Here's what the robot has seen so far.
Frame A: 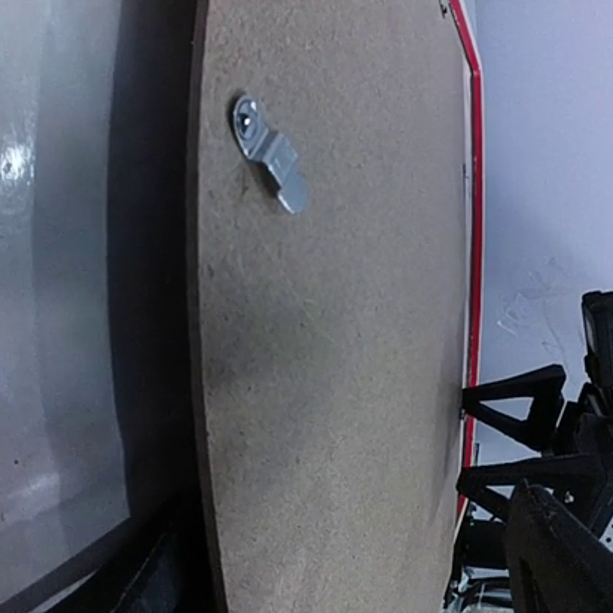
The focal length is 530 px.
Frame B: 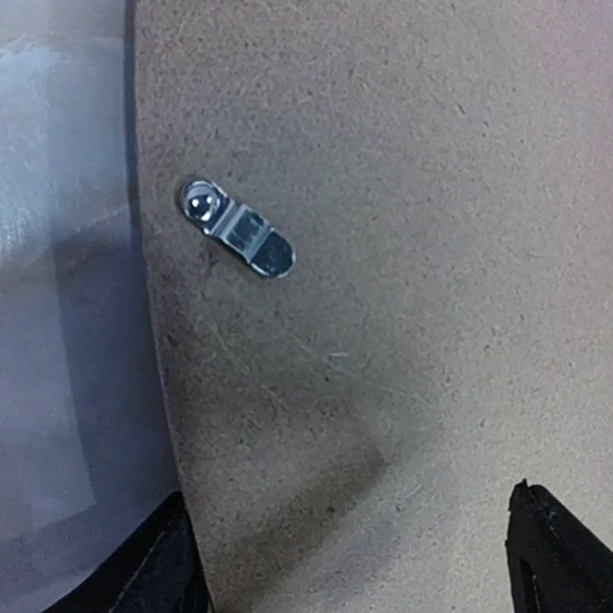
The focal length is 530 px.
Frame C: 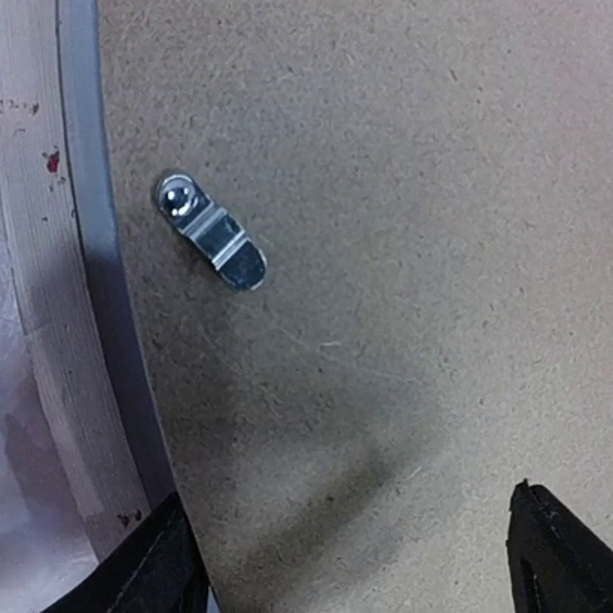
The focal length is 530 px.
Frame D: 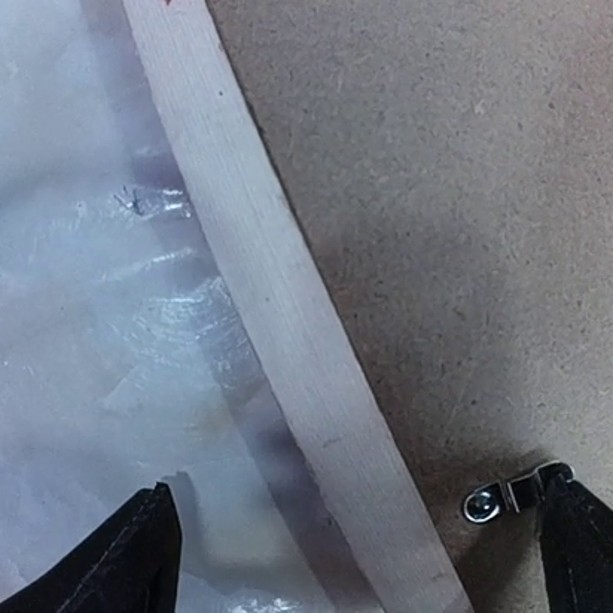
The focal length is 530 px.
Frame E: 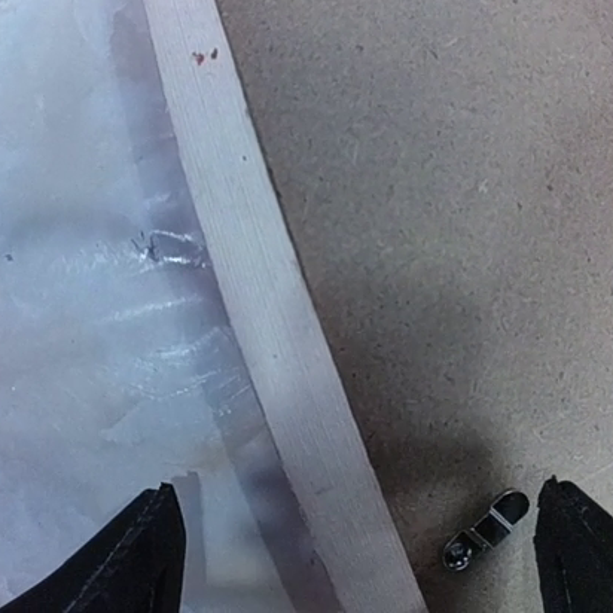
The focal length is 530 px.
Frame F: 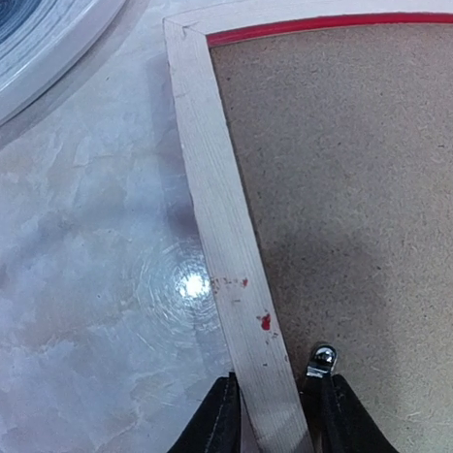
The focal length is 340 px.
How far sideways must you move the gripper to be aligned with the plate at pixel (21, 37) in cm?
12.4 centimetres left
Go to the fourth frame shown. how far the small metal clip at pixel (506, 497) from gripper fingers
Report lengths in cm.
3.2 centimetres
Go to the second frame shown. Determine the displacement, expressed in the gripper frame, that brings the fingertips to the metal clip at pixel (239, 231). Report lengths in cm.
2.4 centimetres left / 4.5 centimetres up / 3.5 centimetres forward
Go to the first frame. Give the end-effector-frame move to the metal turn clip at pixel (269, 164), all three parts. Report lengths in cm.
1.7 centimetres left / 5.8 centimetres up / 3.9 centimetres forward
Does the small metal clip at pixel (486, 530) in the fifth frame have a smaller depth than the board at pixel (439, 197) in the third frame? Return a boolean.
True
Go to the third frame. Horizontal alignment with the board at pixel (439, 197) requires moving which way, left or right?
Right
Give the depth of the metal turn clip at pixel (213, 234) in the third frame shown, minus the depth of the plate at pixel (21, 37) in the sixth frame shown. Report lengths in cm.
-2.0 centimetres
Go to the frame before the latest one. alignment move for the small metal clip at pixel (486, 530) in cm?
2.8 centimetres right / 1.2 centimetres down
